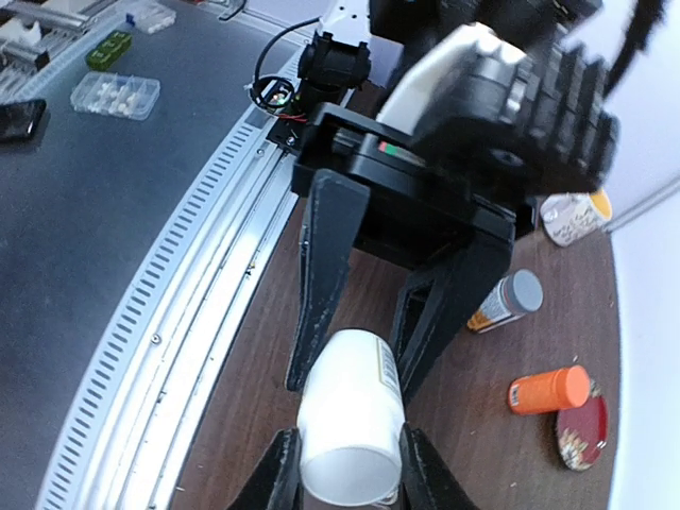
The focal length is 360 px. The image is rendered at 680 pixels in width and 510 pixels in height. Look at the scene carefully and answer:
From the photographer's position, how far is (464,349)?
0.452 metres

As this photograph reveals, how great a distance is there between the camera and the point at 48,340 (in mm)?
280

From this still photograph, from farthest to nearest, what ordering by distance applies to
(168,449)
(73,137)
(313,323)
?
(73,137) > (168,449) > (313,323)

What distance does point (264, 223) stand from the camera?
0.426 meters

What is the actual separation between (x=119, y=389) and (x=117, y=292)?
10.2cm

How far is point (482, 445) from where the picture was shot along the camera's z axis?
401mm

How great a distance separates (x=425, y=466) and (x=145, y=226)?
39.7 centimetres

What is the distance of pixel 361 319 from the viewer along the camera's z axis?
0.420 metres

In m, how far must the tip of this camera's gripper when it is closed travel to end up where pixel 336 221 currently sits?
0.070

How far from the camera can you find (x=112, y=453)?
26.4 centimetres

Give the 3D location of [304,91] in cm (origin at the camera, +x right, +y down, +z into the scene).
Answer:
(-5.6, -22.0, 45.9)

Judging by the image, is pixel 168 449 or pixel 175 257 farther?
pixel 175 257

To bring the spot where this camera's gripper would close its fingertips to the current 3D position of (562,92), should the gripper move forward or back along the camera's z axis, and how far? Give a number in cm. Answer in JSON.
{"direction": "back", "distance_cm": 4.2}

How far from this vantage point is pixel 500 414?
1.403ft

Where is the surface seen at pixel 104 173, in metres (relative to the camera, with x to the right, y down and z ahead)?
(-0.301, -0.098, 0.375)

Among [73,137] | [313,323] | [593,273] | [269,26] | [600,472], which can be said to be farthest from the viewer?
[593,273]

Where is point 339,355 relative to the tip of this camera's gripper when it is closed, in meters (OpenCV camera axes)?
(-0.004, -0.021, 0.024)

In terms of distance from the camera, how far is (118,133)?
15.83 inches

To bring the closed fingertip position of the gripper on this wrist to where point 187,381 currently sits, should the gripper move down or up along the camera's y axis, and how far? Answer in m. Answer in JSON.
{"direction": "down", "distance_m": 0.076}

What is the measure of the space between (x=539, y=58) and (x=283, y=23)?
2.317 ft

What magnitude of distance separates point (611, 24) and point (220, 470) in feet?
2.762

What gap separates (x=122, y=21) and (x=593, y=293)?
3.475 ft

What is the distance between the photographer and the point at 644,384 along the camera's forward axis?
20.11 inches

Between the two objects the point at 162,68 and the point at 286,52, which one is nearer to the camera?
the point at 162,68

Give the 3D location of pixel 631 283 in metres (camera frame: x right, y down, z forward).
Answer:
(0.662, 0.071, 0.649)

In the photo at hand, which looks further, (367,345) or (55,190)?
(55,190)

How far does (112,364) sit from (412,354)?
32.3 centimetres
